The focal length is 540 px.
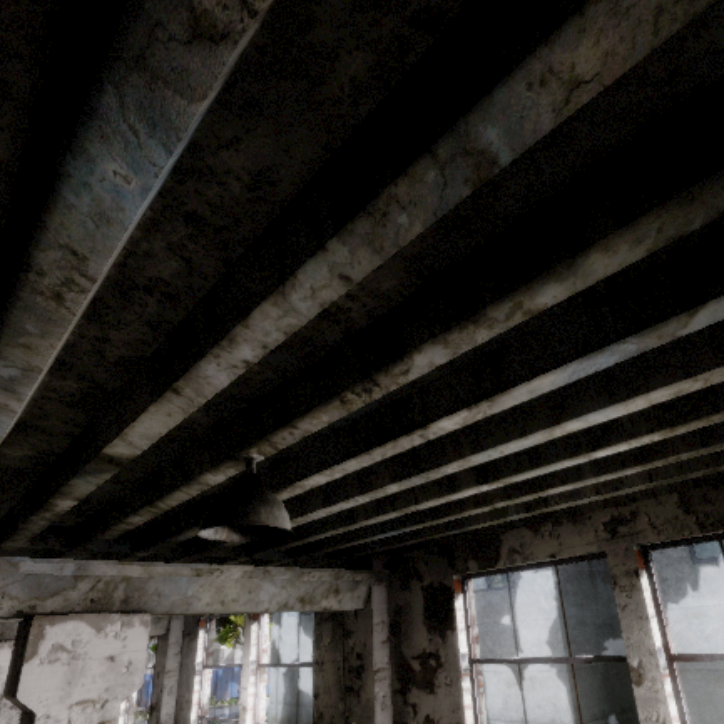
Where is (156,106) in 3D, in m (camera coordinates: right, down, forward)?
(-0.35, -0.44, 1.01)

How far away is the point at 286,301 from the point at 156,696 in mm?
10830

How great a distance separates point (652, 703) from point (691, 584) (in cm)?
1063

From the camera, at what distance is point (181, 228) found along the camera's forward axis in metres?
1.52

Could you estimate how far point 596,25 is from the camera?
0.86 meters

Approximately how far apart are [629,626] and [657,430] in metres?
2.15

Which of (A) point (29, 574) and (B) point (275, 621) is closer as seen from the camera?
(A) point (29, 574)

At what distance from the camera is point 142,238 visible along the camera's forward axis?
156cm

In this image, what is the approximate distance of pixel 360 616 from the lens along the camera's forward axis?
5911 mm

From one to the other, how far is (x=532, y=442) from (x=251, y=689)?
23.8 feet

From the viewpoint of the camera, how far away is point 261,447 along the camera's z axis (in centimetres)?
261

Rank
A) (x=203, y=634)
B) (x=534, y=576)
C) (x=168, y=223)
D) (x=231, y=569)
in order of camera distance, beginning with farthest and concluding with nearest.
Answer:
(x=534, y=576)
(x=203, y=634)
(x=231, y=569)
(x=168, y=223)

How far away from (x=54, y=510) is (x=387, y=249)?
3.26 meters

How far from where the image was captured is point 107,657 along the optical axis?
420cm

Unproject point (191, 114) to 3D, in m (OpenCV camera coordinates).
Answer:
(-0.30, -0.43, 1.02)

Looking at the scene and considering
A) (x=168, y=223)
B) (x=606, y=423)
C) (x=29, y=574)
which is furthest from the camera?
(x=29, y=574)

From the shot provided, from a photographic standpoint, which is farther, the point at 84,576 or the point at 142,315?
the point at 84,576

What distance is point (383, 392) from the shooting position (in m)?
2.08

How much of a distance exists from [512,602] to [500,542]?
12.6 m

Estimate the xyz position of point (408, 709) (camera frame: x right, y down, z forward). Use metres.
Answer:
(0.50, 3.61, 5.26)

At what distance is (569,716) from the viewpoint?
13.2 metres

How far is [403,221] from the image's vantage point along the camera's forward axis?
4.12ft
